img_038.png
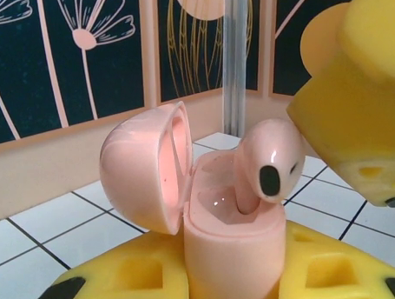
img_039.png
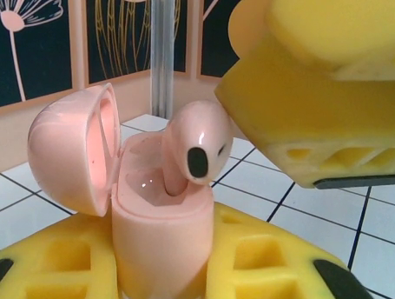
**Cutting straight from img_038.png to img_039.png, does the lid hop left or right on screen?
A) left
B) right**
A) left

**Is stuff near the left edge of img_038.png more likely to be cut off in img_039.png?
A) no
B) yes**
B) yes

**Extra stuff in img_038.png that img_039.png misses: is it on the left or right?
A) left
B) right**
A) left

